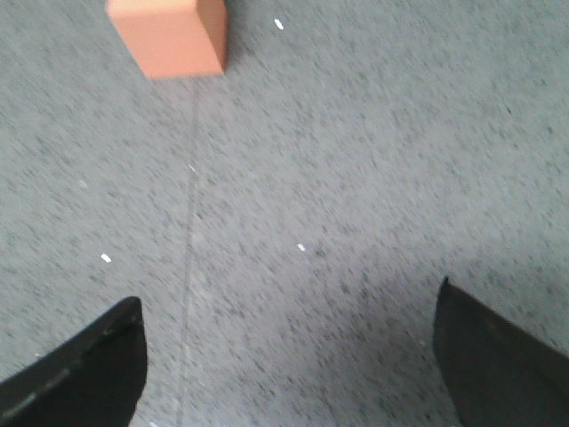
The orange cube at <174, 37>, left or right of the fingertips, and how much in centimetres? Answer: Compared with the fingertips, the orange cube at <174, 37> sits off to the side by 7.7 cm left.
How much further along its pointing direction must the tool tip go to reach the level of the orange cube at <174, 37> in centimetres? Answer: Ignoring sideways offset, the orange cube at <174, 37> is ahead of the fingertips along the approach axis by 22.1 cm.
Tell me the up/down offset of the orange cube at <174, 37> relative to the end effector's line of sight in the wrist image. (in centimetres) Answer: The tool-frame vertical offset from the gripper line to the orange cube at <174, 37> comes out to 7.1 cm up.
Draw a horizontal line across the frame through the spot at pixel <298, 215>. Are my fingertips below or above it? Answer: In the frame, the fingertips are below the spot at pixel <298, 215>.
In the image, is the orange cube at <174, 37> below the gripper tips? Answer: No.
